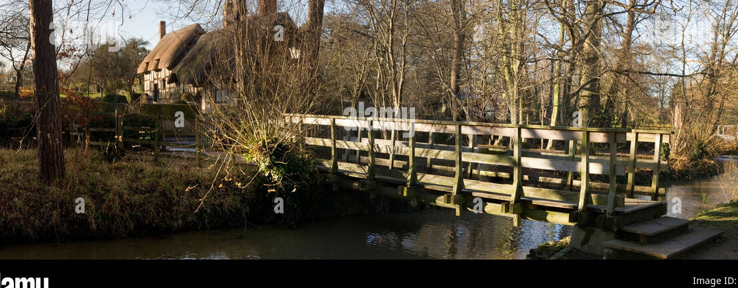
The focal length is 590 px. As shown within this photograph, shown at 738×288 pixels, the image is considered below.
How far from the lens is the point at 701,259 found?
24.2 ft

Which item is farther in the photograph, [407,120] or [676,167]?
[676,167]

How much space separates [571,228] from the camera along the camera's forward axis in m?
12.5

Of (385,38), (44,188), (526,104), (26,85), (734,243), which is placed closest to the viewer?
(734,243)

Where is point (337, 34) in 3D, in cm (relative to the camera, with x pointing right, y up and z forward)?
(-80, 276, 1483)

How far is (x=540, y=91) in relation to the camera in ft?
63.0

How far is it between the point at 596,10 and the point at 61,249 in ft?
37.8

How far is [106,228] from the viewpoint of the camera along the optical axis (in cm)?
1055

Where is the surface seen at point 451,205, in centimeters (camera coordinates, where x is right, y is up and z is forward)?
(133, -99, 947)

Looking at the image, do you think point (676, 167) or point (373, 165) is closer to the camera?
point (373, 165)

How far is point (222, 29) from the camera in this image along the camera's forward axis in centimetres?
1230

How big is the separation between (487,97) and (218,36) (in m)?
7.34

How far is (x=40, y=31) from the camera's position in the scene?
11056 millimetres

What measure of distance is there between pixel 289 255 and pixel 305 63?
12.8 feet

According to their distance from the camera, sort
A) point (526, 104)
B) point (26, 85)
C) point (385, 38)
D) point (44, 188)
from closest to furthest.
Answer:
point (44, 188) → point (385, 38) → point (526, 104) → point (26, 85)

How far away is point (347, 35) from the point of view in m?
15.4

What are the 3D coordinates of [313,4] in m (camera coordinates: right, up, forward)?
(-1.36, 3.47, 14.68)

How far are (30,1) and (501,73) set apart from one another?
10.5 metres

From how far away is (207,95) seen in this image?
11.4m

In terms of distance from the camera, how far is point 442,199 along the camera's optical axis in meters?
9.63

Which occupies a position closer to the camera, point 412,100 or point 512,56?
point 512,56

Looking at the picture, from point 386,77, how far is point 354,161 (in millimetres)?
2307

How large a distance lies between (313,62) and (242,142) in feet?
9.12
